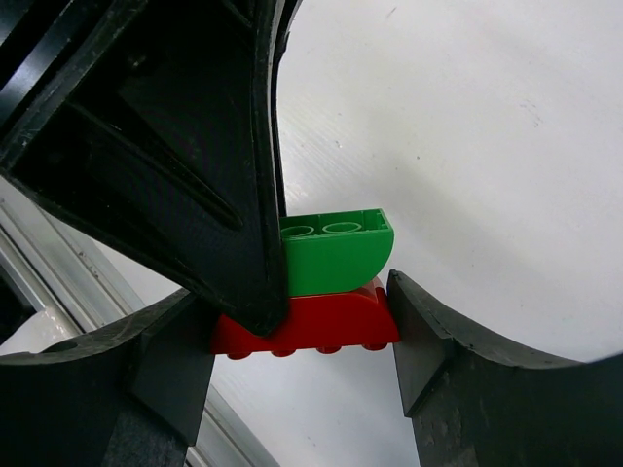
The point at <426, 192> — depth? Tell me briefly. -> Close to 13.9 in.
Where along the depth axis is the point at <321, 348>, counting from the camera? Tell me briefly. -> Around 5.1 in.
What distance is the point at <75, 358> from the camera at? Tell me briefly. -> Estimated at 2.5 in.
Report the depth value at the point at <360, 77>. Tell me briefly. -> Depth: 15.1 in.
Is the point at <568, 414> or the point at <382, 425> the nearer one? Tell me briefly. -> The point at <568, 414> sits closer.
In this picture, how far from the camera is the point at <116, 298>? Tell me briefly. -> Roughly 14.5 in.
